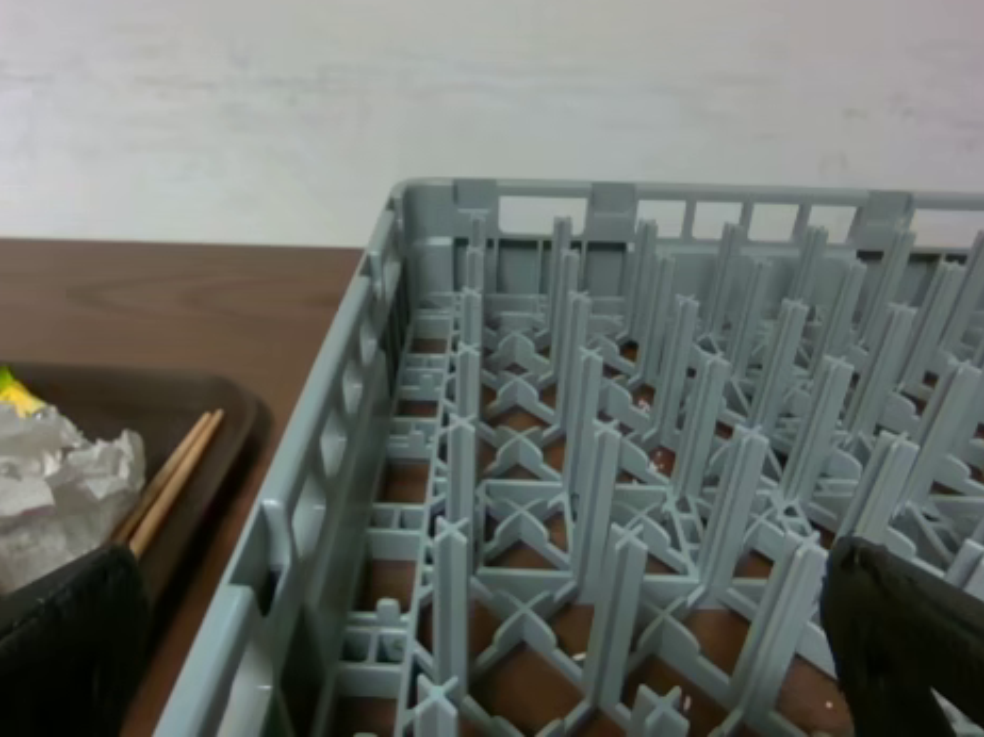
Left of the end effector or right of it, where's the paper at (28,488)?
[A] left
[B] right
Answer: [A]
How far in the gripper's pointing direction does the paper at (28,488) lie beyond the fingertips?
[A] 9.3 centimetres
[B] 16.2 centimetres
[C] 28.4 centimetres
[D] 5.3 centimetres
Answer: [B]
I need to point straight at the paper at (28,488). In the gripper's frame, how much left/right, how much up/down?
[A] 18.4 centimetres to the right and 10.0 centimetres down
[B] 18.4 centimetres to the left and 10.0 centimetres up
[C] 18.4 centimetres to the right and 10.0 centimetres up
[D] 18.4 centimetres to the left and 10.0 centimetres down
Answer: [D]
